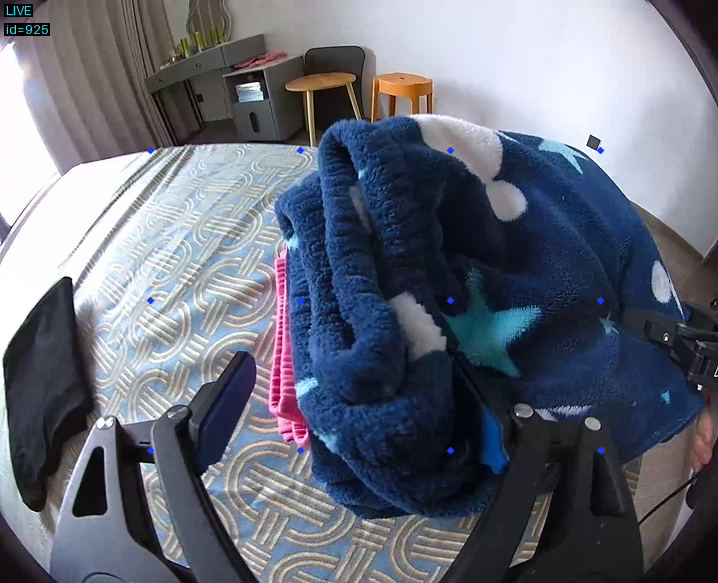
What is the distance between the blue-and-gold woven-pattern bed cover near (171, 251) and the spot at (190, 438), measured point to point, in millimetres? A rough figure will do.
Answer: 276 millimeters
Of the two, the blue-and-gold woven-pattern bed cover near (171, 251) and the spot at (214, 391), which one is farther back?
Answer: the blue-and-gold woven-pattern bed cover near (171, 251)
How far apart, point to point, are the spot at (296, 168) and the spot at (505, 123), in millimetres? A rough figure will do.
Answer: 1513 millimeters
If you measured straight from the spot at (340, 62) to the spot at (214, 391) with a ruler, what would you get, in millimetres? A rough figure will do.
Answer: 1756 millimeters
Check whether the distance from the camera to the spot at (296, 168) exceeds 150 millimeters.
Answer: yes
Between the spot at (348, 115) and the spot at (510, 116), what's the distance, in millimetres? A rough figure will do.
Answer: 972 millimeters
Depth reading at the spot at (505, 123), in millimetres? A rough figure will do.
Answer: 1167 millimeters
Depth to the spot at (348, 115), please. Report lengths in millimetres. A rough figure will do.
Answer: 1449 millimeters
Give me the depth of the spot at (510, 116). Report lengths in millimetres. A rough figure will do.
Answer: 1117 millimeters
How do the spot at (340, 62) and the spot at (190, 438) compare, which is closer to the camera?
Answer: the spot at (190, 438)
